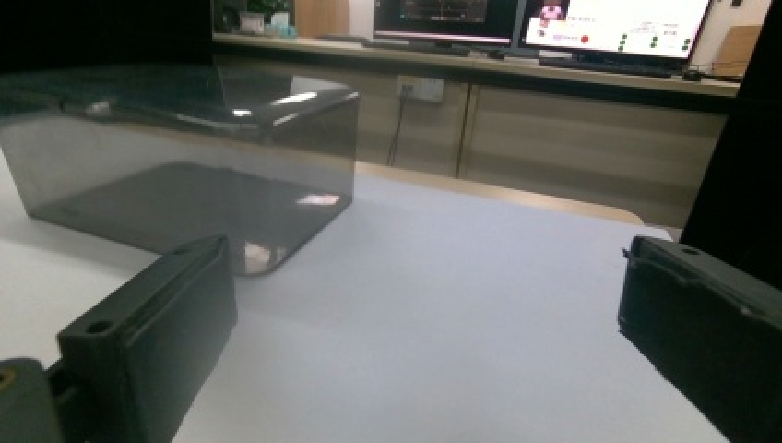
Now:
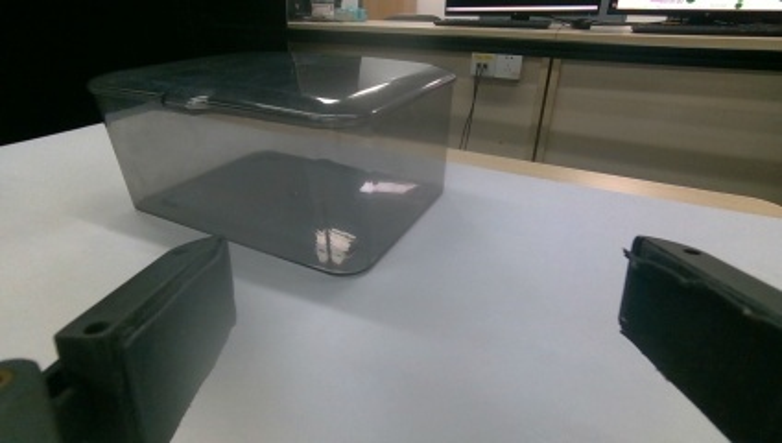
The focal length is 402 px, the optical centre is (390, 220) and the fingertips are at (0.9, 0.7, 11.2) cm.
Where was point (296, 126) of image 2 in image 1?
[199, 135]
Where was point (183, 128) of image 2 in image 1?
[85, 135]
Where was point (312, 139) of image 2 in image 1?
[215, 148]
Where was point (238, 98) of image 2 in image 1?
[141, 106]
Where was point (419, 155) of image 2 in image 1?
[325, 166]
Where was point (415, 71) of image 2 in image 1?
[324, 88]
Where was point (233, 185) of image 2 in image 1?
[138, 192]
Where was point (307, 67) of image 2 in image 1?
[222, 80]
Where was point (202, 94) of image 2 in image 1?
[104, 100]
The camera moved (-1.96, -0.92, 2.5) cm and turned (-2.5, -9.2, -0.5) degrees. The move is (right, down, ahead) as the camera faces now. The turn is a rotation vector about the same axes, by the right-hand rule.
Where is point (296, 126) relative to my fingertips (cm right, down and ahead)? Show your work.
Match in image 1: (199, 135)
Lens distortion: small
Corrected for the turn = (199, 135) rotated by (2.5, 9.2, 0.5) degrees = (272, 121)
Shift in x = 272 - 296 = -24 px
Pixels from centre = 272 - 390 = -118 px
Depth = (focal length * move right - pixels from centre * move ahead) / shift = (402 * (-1.96) - (-118) * 2.5) / (-24) = (-787.92 - (-295)) / (-24) = -492.92 / (-24) = 20.5 cm
Right of the camera = (x - centre x) * depth / focal length = (296 - 390) * 20.5 / 402 = -4.8 cm
Down from the camera = (y - centre y) * depth / focal length = (126 - 220) * 20.5 / 402 = -4.8 cm
From the fingertips = (right, down, depth) - fingertips = (-4.8, -4.8, 20.5) - (0.9, 0.7, 11.2) = (-5.7, -5.5, 9.3) cm
Between the fingers? no
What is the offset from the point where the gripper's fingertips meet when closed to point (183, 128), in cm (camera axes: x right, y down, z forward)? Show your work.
Match in image 1: (85, 135)
Lens distortion: small
Corrected for the turn = (85, 135) rotated by (2.5, 9.2, 0.5) degrees = (175, 124)
Shift in x = 175 - 183 = -8 px, too small to triangulate
Depth by eye: about 25.4 cm
Right of the camera = (x - centre x) * depth / focal length = (183 - 390) * 25.4 / 402 = -13.1 cm
Down from the camera = (y - centre y) * depth / focal length = (128 - 220) * 25.4 / 402 = -5.8 cm
From the fingertips = (right, down, depth) - fingertips = (-13.1, -5.8, 25.4) - (0.9, 0.7, 11.2) = (-14.0, -6.5, 14.2) cm
Between the fingers? no
